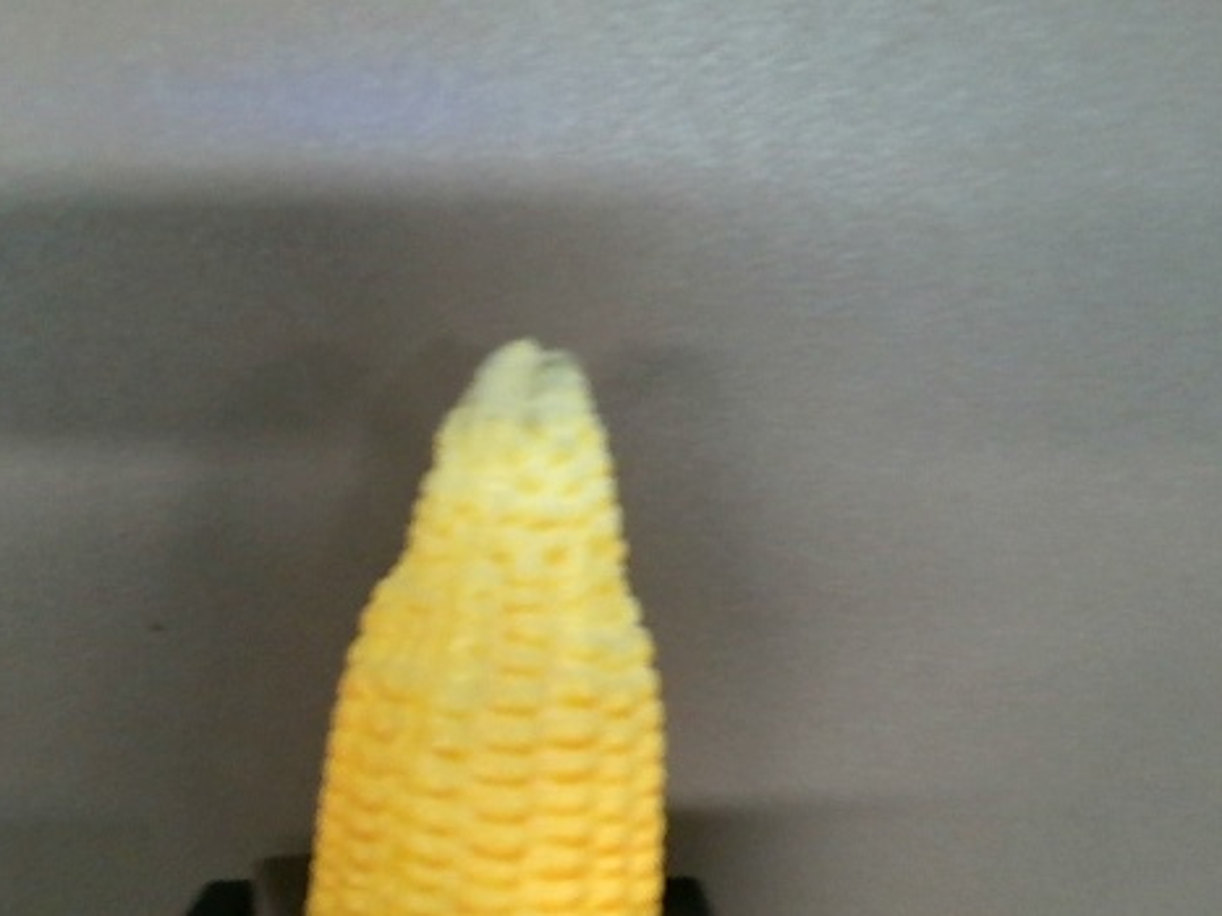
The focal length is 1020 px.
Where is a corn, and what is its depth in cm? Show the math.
Location: (482, 904)
Endpoints: (330, 750), (664, 775)
Apparent size = √((664 - 330)² + (775 - 750)²) = 335 px
Physical size ≈ 4.1 cm
Depth = focal length · physical size / apparent size = 1020 · 4.1 / 335 = 12.5 cm
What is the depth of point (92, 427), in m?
0.13
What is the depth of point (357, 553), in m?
0.13
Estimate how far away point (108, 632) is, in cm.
13.6
